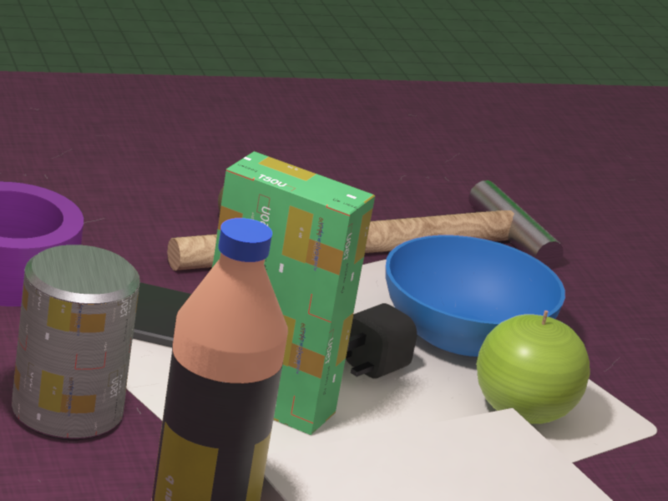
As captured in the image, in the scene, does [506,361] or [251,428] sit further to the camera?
[506,361]

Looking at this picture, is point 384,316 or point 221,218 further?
point 384,316

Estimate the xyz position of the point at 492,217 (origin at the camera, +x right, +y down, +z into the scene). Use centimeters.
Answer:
(13.0, -2.7, 170.4)

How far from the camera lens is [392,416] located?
1450 mm

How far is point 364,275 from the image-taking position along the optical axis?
5.348 feet

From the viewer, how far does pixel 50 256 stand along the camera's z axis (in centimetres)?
134.9

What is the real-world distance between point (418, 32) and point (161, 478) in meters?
2.97

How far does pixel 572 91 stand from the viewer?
2044 millimetres

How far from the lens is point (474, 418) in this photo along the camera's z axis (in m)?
1.41

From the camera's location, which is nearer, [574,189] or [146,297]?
[146,297]

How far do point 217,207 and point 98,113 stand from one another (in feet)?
0.62

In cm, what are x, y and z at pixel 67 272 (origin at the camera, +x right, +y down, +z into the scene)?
(-17.1, 1.4, 133.4)

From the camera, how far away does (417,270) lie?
5.228 ft

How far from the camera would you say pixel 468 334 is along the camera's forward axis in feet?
4.91

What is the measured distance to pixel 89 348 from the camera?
4.356ft

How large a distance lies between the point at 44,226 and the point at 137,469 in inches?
11.35

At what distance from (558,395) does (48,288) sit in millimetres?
363
